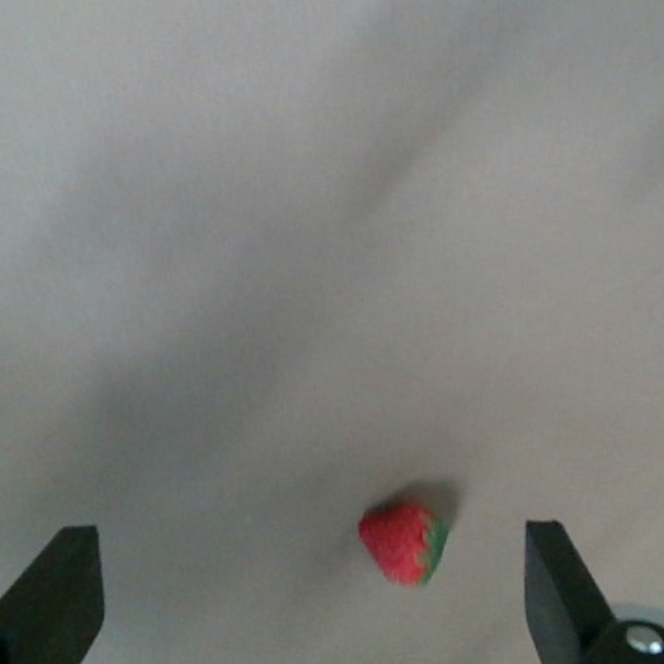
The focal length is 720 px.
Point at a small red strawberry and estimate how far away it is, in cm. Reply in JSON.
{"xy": [404, 536], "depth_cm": 29.3}
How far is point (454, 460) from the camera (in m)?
0.303
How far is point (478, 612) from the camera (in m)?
0.332
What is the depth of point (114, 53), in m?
0.243
